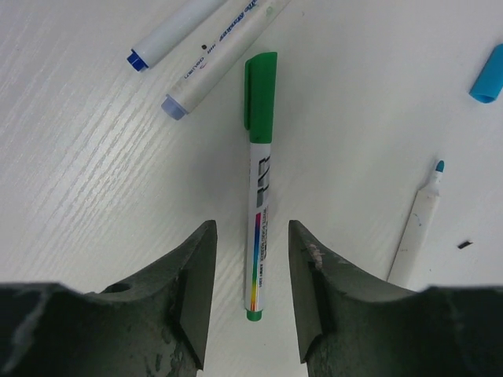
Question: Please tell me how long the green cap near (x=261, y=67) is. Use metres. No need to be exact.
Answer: around 0.04 metres

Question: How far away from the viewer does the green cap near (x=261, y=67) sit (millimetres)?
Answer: around 139 millimetres

